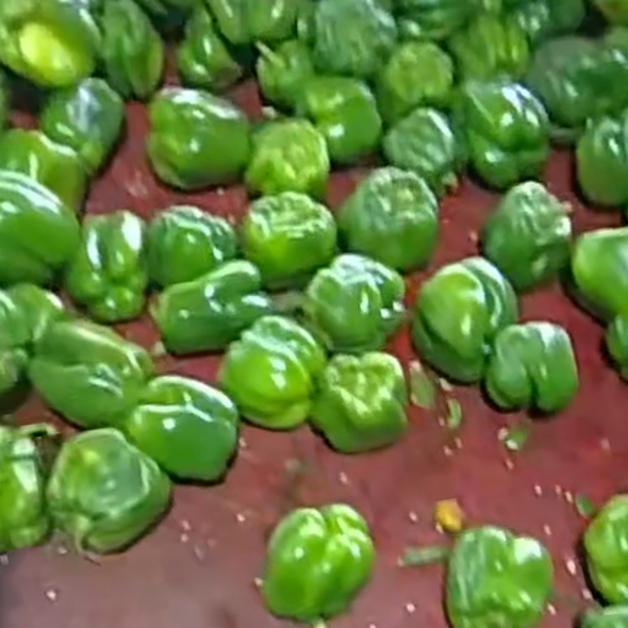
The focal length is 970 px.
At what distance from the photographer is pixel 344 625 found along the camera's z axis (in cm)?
65.9

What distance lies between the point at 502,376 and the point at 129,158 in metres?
0.40

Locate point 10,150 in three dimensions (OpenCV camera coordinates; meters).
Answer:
(-0.238, -0.124, 0.813)

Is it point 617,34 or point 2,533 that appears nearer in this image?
point 2,533

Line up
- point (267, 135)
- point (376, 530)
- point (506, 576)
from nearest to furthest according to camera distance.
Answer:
1. point (506, 576)
2. point (376, 530)
3. point (267, 135)

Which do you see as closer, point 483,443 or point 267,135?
point 483,443

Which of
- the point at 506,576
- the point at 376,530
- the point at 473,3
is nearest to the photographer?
the point at 506,576

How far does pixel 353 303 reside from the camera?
74.5 cm

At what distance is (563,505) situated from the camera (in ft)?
2.34

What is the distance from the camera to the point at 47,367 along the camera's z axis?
0.71 meters

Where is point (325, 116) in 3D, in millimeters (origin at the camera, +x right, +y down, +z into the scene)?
(11, -164, 880)

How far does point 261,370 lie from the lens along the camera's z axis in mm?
715

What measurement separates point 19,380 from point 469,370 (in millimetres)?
336

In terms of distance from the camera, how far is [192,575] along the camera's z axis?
680mm

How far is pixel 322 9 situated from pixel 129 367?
37.1 centimetres

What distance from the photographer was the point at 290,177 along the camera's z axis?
83.8 cm

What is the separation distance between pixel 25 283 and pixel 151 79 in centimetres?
26.5

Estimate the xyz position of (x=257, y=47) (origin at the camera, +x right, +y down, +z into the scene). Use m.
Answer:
(-0.048, -0.228, 0.916)

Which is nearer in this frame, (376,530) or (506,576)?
(506,576)

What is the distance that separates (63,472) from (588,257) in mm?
435

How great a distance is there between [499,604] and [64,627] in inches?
11.83

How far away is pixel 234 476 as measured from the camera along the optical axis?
2.418 feet

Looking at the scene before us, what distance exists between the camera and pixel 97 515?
0.65 metres
